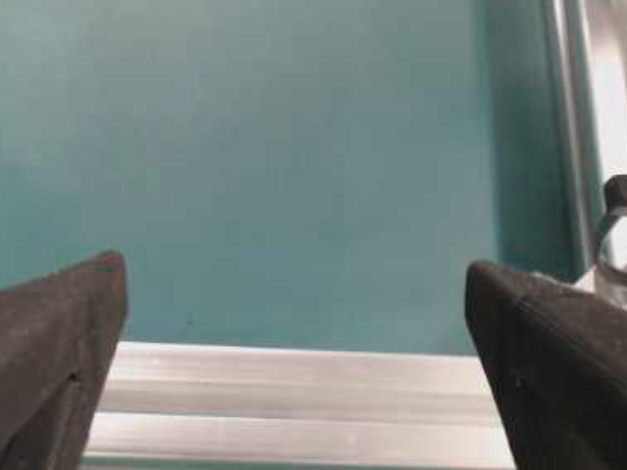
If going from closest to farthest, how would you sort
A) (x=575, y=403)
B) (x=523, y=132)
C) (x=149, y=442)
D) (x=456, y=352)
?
(x=575, y=403)
(x=149, y=442)
(x=456, y=352)
(x=523, y=132)

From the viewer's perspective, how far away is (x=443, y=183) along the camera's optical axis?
32.9cm

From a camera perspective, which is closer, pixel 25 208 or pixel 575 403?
pixel 575 403

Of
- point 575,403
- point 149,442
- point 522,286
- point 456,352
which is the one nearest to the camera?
point 575,403

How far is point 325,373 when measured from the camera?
26.7 centimetres

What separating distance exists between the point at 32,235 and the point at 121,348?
0.060 metres

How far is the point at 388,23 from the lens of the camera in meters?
0.353

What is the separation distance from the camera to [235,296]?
0.995 feet

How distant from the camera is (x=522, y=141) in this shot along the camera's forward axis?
33.9cm

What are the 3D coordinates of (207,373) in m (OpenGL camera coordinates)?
(-0.027, -0.035, -0.263)

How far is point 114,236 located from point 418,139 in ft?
0.330

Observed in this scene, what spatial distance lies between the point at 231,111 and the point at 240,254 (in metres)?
0.050

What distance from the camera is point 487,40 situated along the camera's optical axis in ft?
1.165

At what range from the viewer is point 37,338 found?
119mm

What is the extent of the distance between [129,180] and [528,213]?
0.123m

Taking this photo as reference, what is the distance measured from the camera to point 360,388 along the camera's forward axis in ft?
0.876

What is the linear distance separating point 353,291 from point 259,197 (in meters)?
0.041

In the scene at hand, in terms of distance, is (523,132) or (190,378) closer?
(190,378)

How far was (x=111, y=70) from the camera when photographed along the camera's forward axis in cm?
33.1

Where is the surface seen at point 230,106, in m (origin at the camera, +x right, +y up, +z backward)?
(-0.026, 0.041, -0.331)

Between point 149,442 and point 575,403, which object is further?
point 149,442

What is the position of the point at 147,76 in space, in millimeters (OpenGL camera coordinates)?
(-53, 50, -332)

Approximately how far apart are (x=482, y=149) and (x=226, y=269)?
0.092 metres
